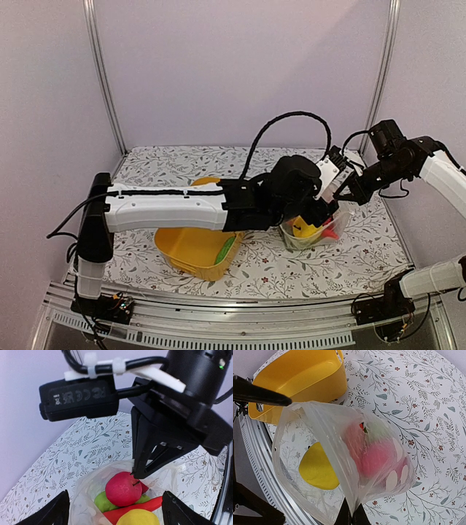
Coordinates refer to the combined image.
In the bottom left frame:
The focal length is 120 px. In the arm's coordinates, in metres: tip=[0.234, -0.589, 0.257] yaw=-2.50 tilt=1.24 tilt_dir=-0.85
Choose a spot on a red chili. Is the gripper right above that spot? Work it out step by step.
Red chili: at (114, 515)
Going straight down, the gripper lands at: (131, 515)
Offset right in the image ≈ -0.038 m
Offset up in the image ≈ 0.009 m
Image right, in the arm's axes = (cos(yaw), sin(yaw)) = (cos(-2.50), sin(-2.50)) = (-0.801, -0.598)
Image up, in the arm's axes = (-sin(yaw), cos(yaw)) = (0.598, -0.801)
Move = offset right · image right + offset up · image up = -0.038 · (-0.801, -0.598) + 0.009 · (0.598, -0.801) = (0.036, 0.016) m
New position = tip + move = (0.234, -0.589) + (0.036, 0.016) = (0.270, -0.573) m
Length of the move = √(0.036² + 0.016²) = 0.039 m
Lined up (within 0.02 m)? 0.039 ≥ 0.02, so no
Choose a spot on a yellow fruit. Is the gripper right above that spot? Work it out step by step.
Yellow fruit: at (140, 518)
Going straight down, the gripper lands at: (131, 515)
Offset right in the image ≈ 0.014 m
Offset up in the image ≈ -0.007 m
Image right, in the arm's axes = (cos(yaw), sin(yaw)) = (cos(-2.50), sin(-2.50)) = (-0.801, -0.598)
Image up, in the arm's axes = (-sin(yaw), cos(yaw)) = (0.598, -0.801)
Move = offset right · image right + offset up · image up = 0.014 · (-0.801, -0.598) + (-0.007) · (0.598, -0.801) = (-0.015, -0.003) m
New position = tip + move = (0.234, -0.589) + (-0.015, -0.003) = (0.219, -0.592) m
Length of the move = √((-0.015)² + (-0.003)²) = 0.015 m
Lined up (within 0.02 m)? 0.015 < 0.02, so yes
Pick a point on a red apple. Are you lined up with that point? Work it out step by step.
Red apple: at (123, 488)
Going straight down, the gripper lands at: (131, 515)
Offset right in the image ≈ -0.014 m
Offset up in the image ≈ 0.054 m
Image right, in the arm's axes = (cos(yaw), sin(yaw)) = (cos(-2.50), sin(-2.50)) = (-0.801, -0.598)
Image up, in the arm's axes = (-sin(yaw), cos(yaw)) = (0.598, -0.801)
Move = offset right · image right + offset up · image up = -0.014 · (-0.801, -0.598) + 0.054 · (0.598, -0.801) = (0.044, -0.035) m
New position = tip + move = (0.234, -0.589) + (0.044, -0.035) = (0.278, -0.624) m
Length of the move = √(0.044² + (-0.035)²) = 0.056 m
Lined up (within 0.02 m)? 0.056 ≥ 0.02, so no
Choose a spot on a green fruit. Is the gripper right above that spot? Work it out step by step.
Green fruit: at (102, 503)
Going straight down, the gripper lands at: (131, 515)
Offset right in the image ≈ -0.074 m
Offset up in the image ≈ 0.041 m
Image right, in the arm's axes = (cos(yaw), sin(yaw)) = (cos(-2.50), sin(-2.50)) = (-0.801, -0.598)
Image up, in the arm's axes = (-sin(yaw), cos(yaw)) = (0.598, -0.801)
Move = offset right · image right + offset up · image up = -0.074 · (-0.801, -0.598) + 0.041 · (0.598, -0.801) = (0.084, 0.011) m
New position = tip + move = (0.234, -0.589) + (0.084, 0.011) = (0.318, -0.578) m
Length of the move = √(0.084² + 0.011²) = 0.085 m
Lined up (within 0.02 m)? 0.085 ≥ 0.02, so no
